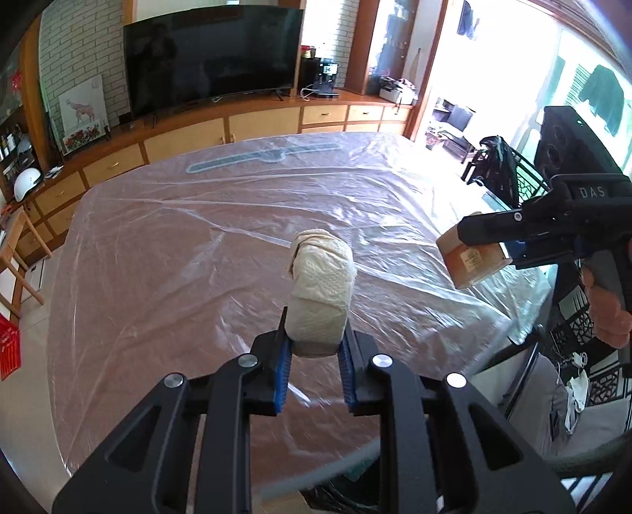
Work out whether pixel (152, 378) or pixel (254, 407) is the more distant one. Pixel (152, 378)
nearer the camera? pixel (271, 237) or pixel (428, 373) Pixel (428, 373)
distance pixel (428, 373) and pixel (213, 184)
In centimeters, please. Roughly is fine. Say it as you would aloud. Thirty-two centimetres
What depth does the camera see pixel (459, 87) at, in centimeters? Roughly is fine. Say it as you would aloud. Two hundred nineteen centimetres
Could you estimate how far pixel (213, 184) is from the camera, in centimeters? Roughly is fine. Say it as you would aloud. Twenty-nine centimetres
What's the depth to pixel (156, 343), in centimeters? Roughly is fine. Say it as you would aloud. Sixteen centimetres
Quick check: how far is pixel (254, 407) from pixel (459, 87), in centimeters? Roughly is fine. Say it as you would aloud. Three hundred seventy-one centimetres
